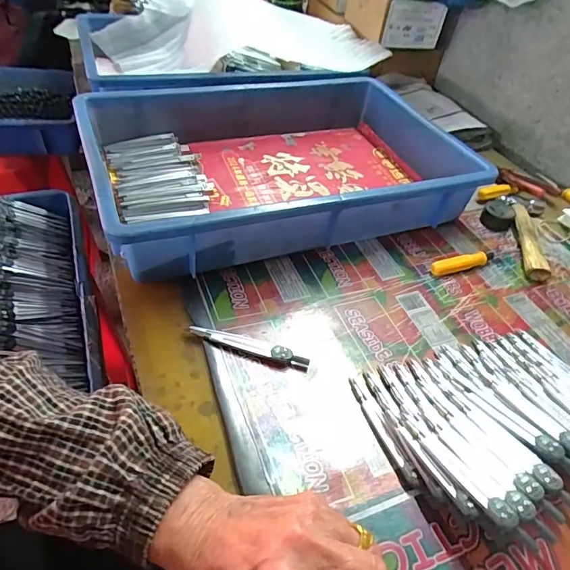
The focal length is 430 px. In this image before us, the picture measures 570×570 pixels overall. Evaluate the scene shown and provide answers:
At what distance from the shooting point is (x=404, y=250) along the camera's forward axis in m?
0.510

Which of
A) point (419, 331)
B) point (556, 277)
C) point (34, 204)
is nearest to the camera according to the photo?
point (419, 331)

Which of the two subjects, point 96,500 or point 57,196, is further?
point 57,196

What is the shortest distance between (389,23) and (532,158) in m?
0.306

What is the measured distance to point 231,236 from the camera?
41.0 cm

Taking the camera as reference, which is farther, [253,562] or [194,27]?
[194,27]

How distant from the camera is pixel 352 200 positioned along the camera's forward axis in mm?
430

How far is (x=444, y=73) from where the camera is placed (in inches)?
31.58

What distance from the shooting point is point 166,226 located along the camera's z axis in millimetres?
362

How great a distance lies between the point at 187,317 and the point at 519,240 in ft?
1.322

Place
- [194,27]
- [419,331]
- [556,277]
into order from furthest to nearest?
[194,27], [556,277], [419,331]

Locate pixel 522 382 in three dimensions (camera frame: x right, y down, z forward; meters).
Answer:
(0.199, 0.082, 0.363)

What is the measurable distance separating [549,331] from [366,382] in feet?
0.694

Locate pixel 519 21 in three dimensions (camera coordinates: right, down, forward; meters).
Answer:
(0.344, -0.388, 0.640)

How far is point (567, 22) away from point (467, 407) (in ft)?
1.792

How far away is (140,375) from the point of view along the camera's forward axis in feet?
1.166

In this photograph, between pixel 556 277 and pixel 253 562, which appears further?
pixel 556 277

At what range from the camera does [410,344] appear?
0.407 meters

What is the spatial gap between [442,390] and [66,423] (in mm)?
277

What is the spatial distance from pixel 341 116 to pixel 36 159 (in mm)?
587

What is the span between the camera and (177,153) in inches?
22.62

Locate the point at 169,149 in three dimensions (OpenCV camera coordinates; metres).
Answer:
(-0.154, -0.180, 0.577)

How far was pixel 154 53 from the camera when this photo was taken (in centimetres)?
76.8
